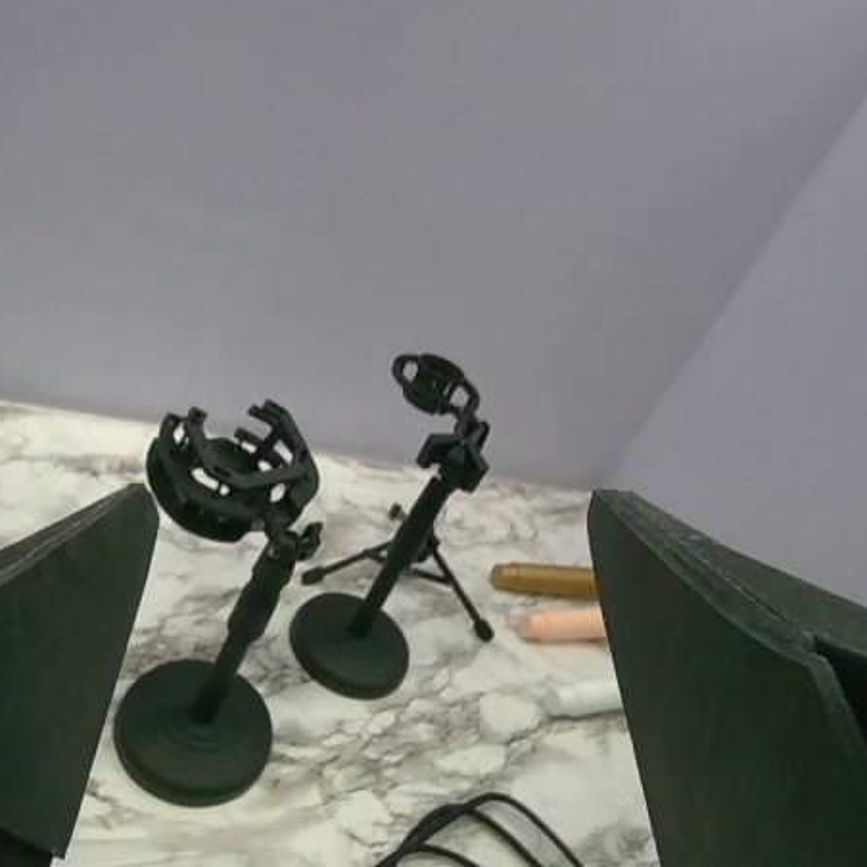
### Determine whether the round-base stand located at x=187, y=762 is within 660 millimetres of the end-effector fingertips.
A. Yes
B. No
A

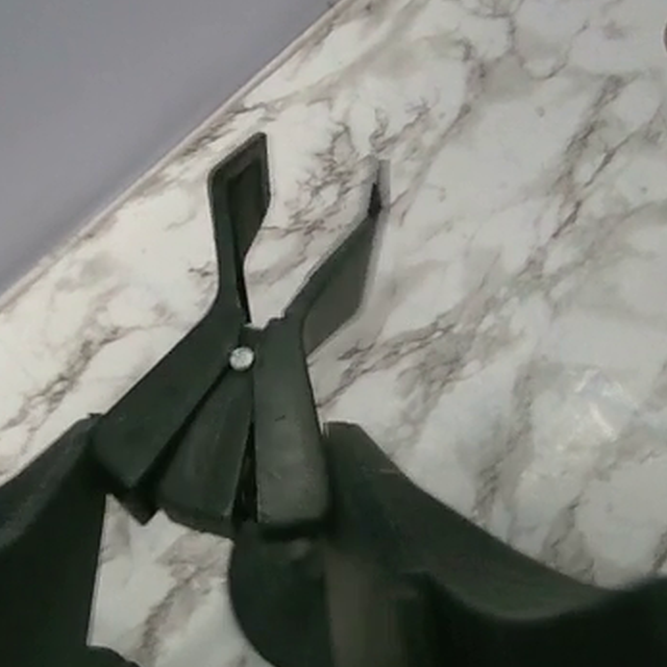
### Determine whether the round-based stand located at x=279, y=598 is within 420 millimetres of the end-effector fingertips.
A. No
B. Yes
B

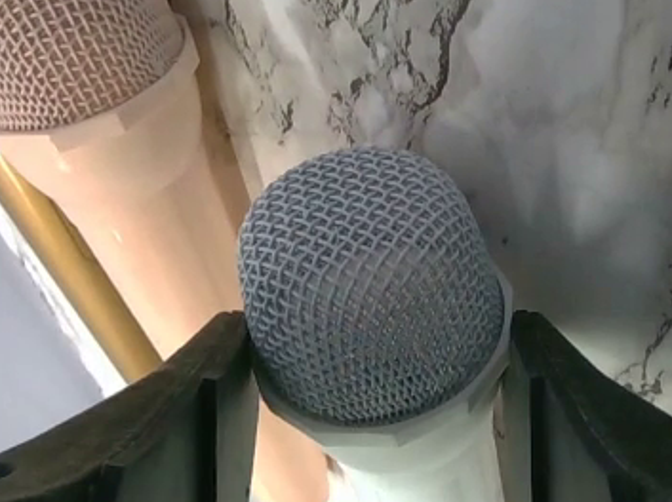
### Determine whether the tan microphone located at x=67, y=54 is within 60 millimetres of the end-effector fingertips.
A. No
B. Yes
A

